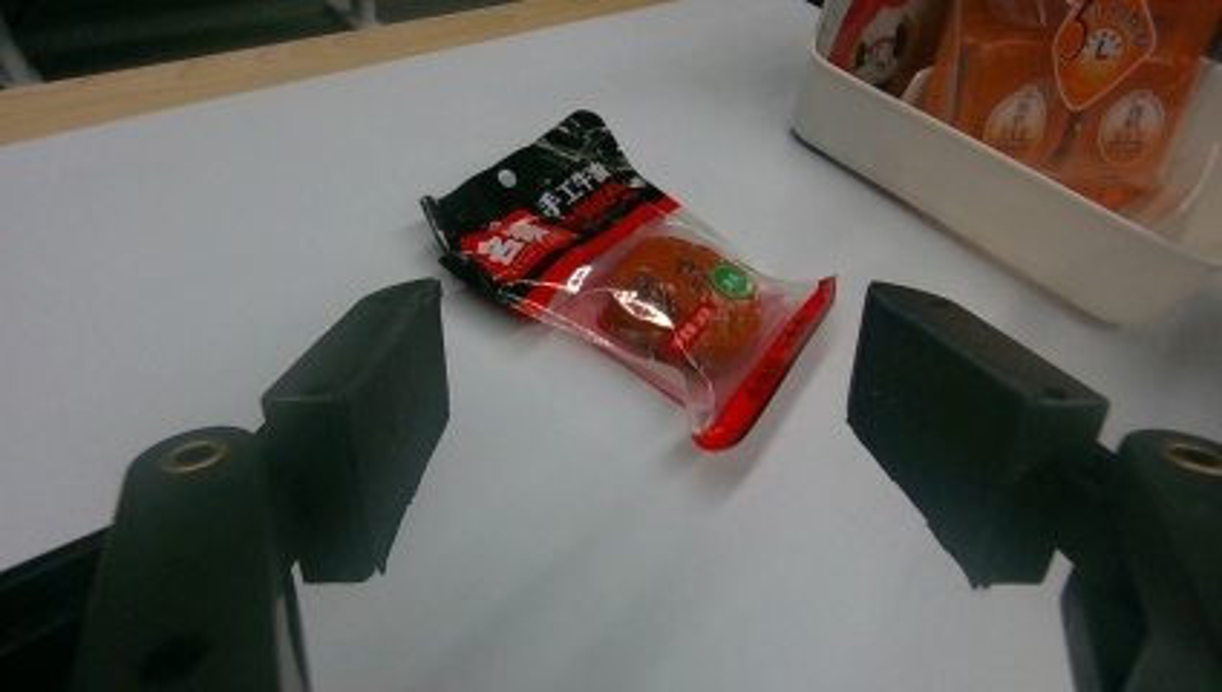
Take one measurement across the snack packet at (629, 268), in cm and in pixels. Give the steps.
True size ≈ 14.9 cm
Opposite edges: (487, 171), (784, 374)
Size in pixels = √((784 - 487)² + (374 - 171)²) = 360 px
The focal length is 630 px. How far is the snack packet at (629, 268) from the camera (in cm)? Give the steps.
Distance from the camera = focal length × true size / size in pixels = 630 × 14.9 / 360 = 26.1 cm
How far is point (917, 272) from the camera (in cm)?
31.4
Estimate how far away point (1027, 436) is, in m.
0.071
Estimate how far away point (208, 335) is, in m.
0.206
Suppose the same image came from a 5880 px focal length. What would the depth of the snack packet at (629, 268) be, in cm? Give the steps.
Distance from the camera = focal length × true size / size in pixels = 5880 × 14.9 / 360 = 243.4 cm
